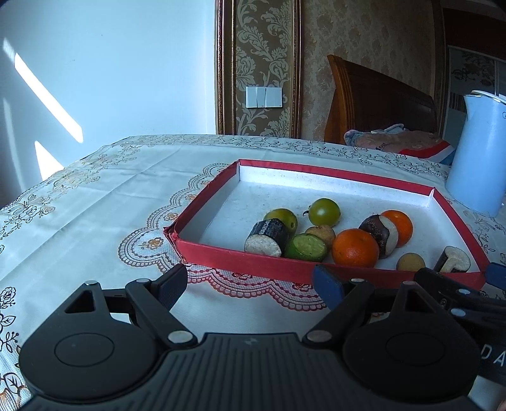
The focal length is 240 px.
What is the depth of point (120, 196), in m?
0.322
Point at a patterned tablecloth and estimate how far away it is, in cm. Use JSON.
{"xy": [95, 202], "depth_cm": 30.6}
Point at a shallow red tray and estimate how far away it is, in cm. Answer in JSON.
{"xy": [228, 256], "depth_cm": 18.3}
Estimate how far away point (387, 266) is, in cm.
19.7
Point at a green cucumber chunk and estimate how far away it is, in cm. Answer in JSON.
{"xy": [306, 247], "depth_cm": 18.6}
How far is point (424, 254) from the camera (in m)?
0.209
